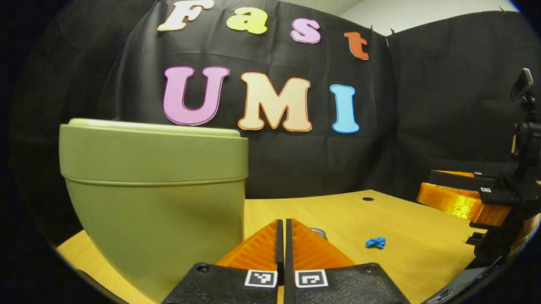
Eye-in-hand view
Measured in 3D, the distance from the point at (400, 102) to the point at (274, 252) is 1083 mm.
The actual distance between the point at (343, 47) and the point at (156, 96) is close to 1015 mm.
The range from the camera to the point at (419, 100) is 708 mm.
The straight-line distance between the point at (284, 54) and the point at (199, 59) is 405 mm.
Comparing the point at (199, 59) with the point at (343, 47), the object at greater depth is the point at (343, 47).
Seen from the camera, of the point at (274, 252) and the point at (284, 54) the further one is the point at (284, 54).
